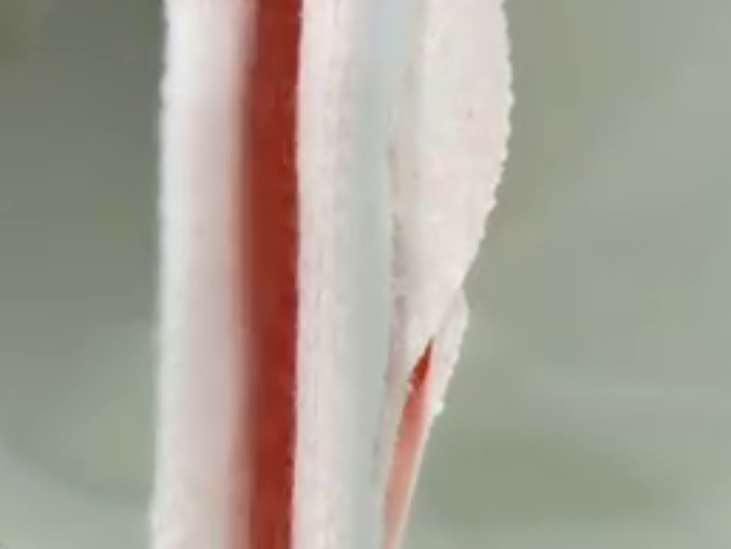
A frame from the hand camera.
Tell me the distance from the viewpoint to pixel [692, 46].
approx. 46.6 cm
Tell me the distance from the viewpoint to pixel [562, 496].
approx. 51.1 cm
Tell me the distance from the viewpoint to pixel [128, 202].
approx. 50.1 cm
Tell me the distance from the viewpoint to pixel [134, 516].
approx. 53.2 cm
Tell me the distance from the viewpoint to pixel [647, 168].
approx. 47.8 cm
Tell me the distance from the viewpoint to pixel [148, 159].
approx. 49.6 cm
